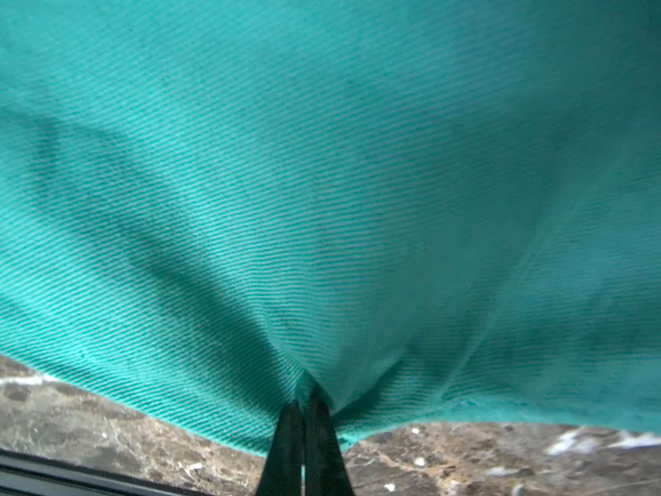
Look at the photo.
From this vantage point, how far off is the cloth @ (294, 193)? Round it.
Approx. 0.08 m
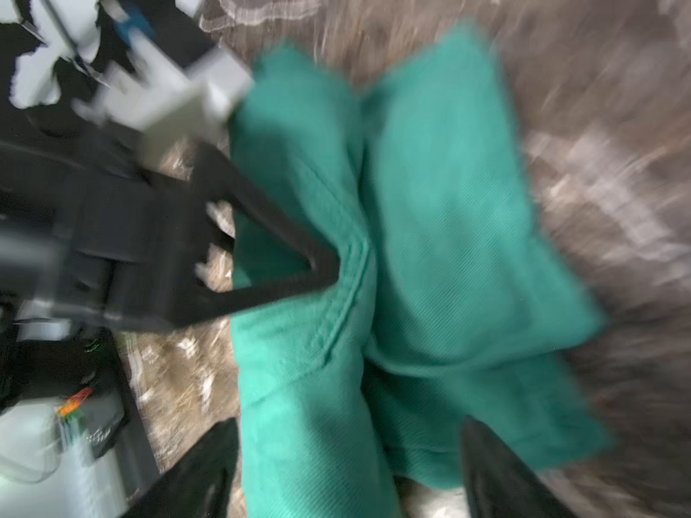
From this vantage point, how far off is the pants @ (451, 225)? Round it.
Approx. 0.16 m
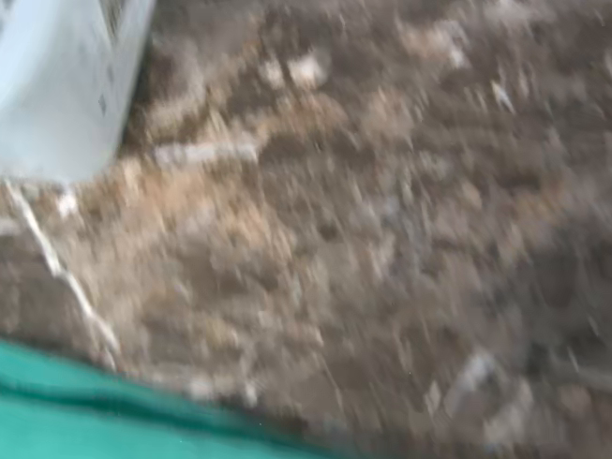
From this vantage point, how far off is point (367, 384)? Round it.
Approx. 0.22 m
